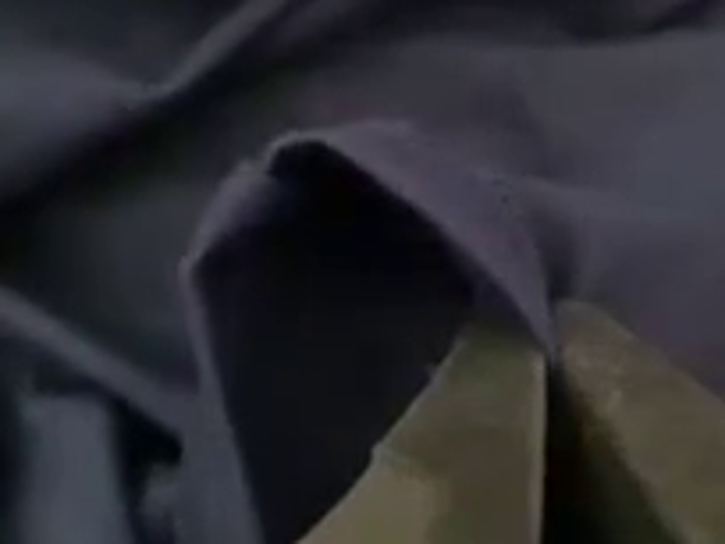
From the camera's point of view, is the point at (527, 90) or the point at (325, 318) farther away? the point at (527, 90)
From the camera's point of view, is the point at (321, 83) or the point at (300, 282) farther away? the point at (321, 83)
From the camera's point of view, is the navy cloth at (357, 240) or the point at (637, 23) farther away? the point at (637, 23)
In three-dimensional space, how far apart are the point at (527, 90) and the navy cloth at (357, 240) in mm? roughly 34 millimeters
